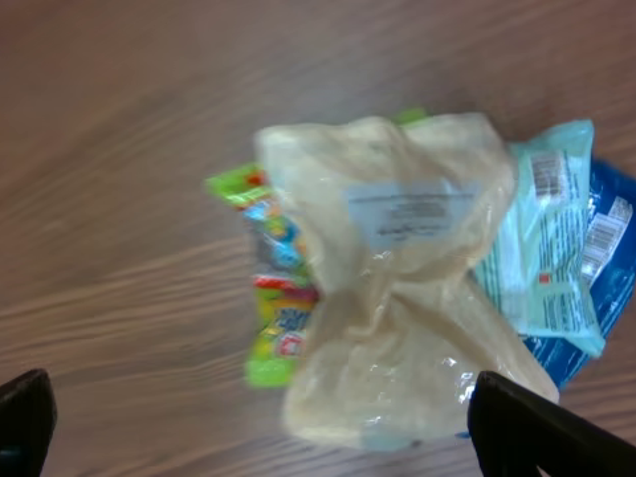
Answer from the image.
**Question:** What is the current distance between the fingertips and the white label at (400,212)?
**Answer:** ~0.153 meters

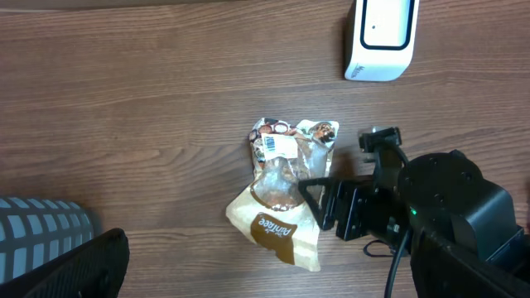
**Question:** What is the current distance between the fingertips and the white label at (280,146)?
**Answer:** ~0.300 meters

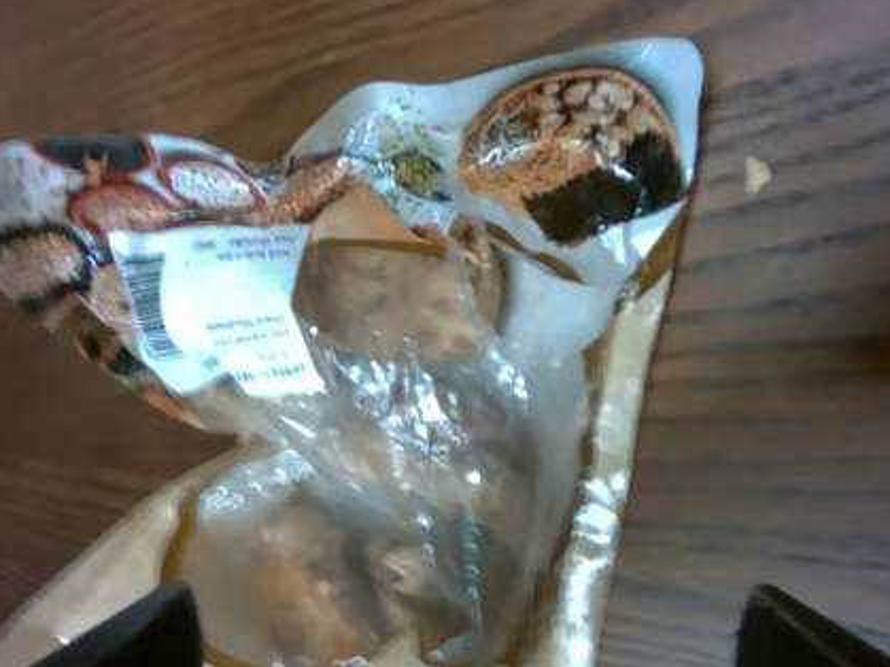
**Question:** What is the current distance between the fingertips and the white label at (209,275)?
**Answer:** ~0.089 meters

